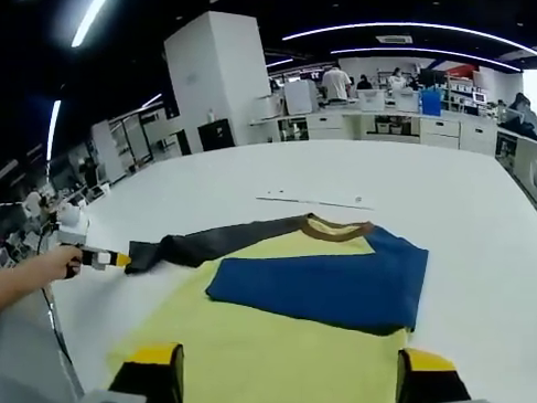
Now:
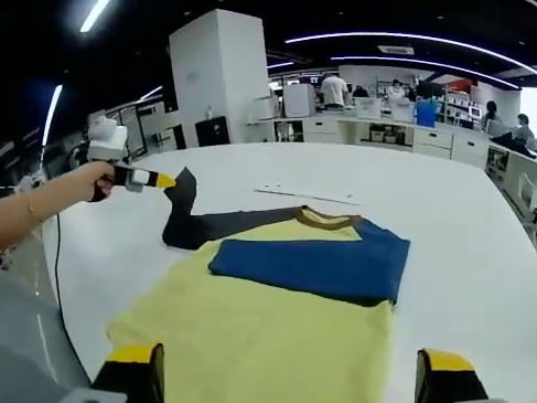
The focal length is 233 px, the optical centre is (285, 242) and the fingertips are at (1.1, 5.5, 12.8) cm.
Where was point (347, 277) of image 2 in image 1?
[359, 300]
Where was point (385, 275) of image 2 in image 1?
[401, 296]
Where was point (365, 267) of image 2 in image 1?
[378, 287]
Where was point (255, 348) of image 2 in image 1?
[256, 387]
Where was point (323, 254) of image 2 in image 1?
[331, 272]
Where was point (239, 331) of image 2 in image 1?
[240, 367]
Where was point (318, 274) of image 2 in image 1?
[326, 297]
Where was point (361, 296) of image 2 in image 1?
[374, 323]
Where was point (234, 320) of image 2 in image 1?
[234, 355]
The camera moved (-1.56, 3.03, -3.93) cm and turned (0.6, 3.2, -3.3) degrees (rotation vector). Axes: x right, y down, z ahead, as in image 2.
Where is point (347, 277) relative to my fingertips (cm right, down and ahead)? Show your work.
Same point in image 1: (359, 300)
Lens distortion: too large to triangulate
Depth by eye ≈ 31.3 cm
Right of the camera ≈ 8.7 cm
Down from the camera ≈ 4.9 cm
From the fingertips = (right, down, depth) - fingertips = (8.7, 4.9, 31.3) - (1.1, 5.5, 12.8) = (7.6, -0.6, 18.5) cm
Between the fingers? no
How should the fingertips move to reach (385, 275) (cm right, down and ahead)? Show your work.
Same point in image 1: (401, 296)
Lens distortion: too large to triangulate
Depth by eye ≈ 30.1 cm
Right of the camera ≈ 13.9 cm
Down from the camera ≈ 4.6 cm
From the fingertips = (right, down, depth) - fingertips = (13.9, 4.6, 30.1) - (1.1, 5.5, 12.8) = (12.8, -0.9, 17.3) cm
Between the fingers? no
